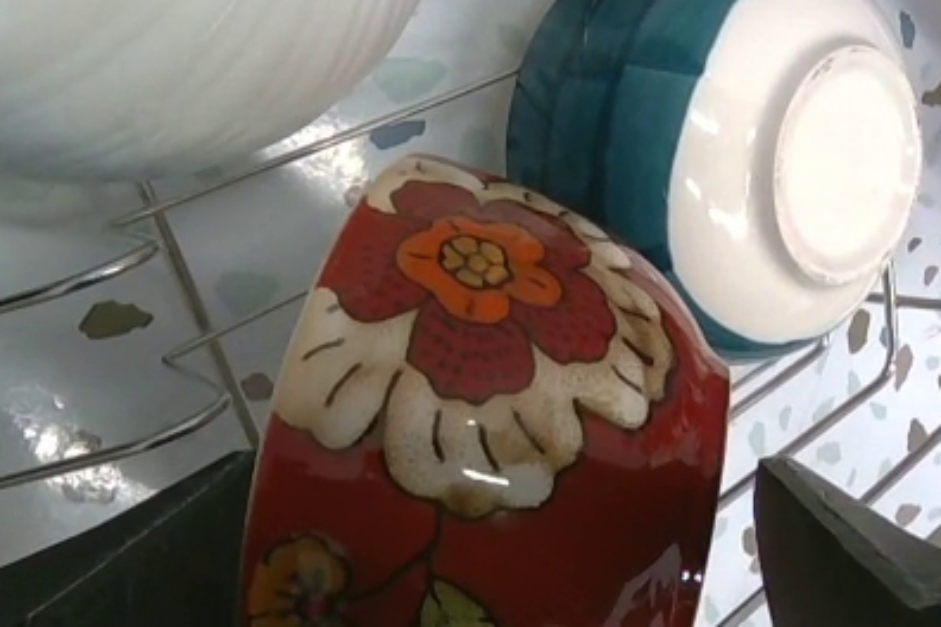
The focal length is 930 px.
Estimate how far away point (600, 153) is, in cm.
20.9
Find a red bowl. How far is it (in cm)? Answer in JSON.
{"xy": [483, 509], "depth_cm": 10.9}
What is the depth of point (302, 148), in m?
0.229
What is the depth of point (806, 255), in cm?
21.4
